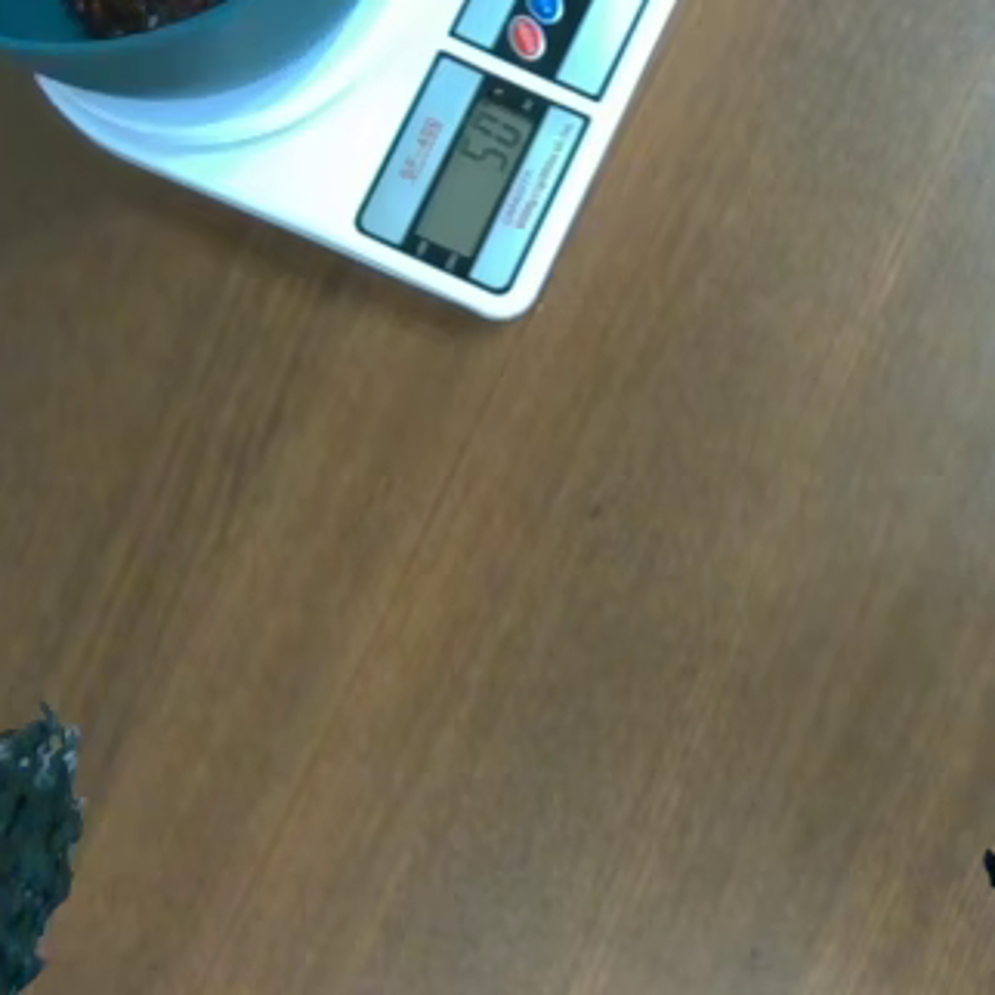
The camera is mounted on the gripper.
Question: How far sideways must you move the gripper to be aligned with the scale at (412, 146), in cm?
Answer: 5 centimetres to the left

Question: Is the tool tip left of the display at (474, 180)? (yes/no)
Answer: No

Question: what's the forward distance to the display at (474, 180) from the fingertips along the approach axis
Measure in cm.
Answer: 26 centimetres

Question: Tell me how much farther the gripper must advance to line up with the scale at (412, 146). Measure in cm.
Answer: 27 centimetres

